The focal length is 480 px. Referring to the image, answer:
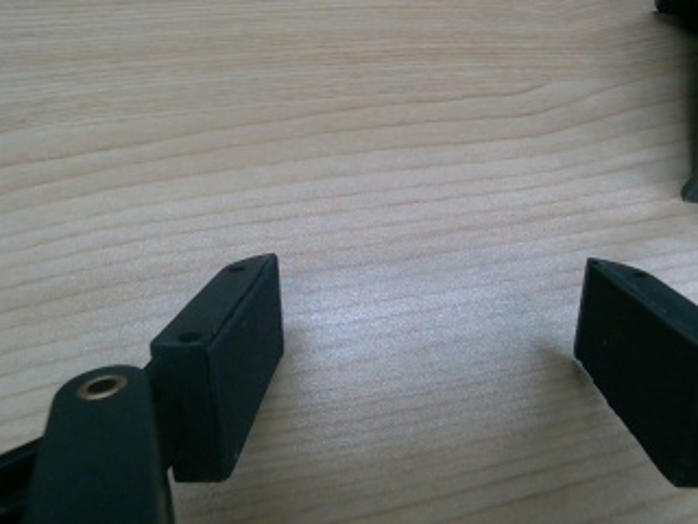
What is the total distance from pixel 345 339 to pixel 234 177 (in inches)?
2.27

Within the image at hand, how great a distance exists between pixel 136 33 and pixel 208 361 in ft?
0.482

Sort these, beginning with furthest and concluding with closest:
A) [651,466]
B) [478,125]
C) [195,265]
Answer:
[478,125] > [195,265] > [651,466]

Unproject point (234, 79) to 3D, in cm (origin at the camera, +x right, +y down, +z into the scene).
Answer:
(-3.7, -5.9, 15.6)

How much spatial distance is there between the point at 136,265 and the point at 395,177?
0.238 ft

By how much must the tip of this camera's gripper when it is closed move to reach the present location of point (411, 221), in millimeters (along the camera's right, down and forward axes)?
(-2, -19, 16)

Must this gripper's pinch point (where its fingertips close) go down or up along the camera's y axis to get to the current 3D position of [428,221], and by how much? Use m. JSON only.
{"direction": "up", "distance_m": 0.019}

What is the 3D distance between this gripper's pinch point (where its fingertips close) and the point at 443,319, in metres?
0.008

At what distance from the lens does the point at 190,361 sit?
0.067 m

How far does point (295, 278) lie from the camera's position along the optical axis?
0.398ft

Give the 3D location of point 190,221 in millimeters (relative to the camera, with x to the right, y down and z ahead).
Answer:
(-42, -11, 130)

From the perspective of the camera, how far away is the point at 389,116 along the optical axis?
0.482ft

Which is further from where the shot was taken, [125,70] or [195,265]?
[125,70]

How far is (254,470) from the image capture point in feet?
0.328

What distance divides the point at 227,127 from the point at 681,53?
0.524 feet

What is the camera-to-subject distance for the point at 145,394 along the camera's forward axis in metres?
0.063

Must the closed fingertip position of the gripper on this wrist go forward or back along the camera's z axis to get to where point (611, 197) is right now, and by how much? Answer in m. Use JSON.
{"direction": "forward", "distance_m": 0.019}

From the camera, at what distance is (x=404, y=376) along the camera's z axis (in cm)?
10.8

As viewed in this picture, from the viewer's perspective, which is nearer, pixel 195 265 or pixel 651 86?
pixel 195 265

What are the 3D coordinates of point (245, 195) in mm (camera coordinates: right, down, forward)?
(-28, -18, 134)

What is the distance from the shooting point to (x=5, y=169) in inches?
5.50

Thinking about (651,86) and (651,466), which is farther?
(651,86)

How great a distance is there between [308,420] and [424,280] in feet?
0.144

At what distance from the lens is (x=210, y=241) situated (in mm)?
127

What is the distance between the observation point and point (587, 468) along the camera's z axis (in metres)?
0.097

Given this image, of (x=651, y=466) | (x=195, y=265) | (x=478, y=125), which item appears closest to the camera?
(x=651, y=466)
